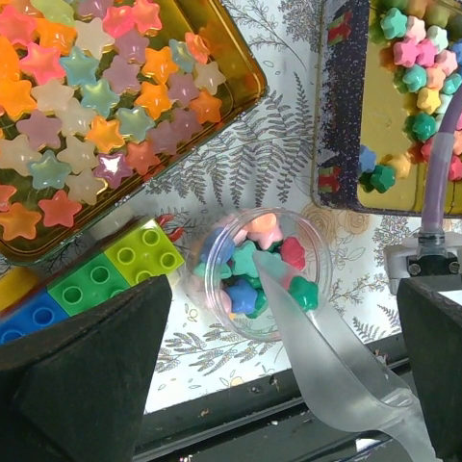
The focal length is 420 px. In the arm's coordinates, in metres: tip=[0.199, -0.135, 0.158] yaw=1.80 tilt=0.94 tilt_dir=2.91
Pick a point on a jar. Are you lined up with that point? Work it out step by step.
Jar: at (206, 293)
Going straight down, the gripper lands at: (189, 257)
Offset right in the picture ≈ 0.009 m
Offset up in the picture ≈ -0.020 m
Picture right, in the arm's axes = (cos(yaw), sin(yaw)) = (cos(1.80), sin(1.80)) = (-0.227, 0.974)
Picture up, in the arm's axes = (-sin(yaw), cos(yaw)) = (-0.974, -0.227)
Move = offset right × picture right + offset up × picture up = 0.009 × (-0.227, 0.974) + (-0.020) × (-0.974, -0.227) = (0.017, 0.013) m
Goal = tip + move = (0.199, -0.135) + (0.017, 0.013) = (0.216, -0.122) m
Length of the move = √(0.017² + 0.013²) = 0.021 m
Lined up (within 0.02 m)? 0.021 ≥ 0.02, so no
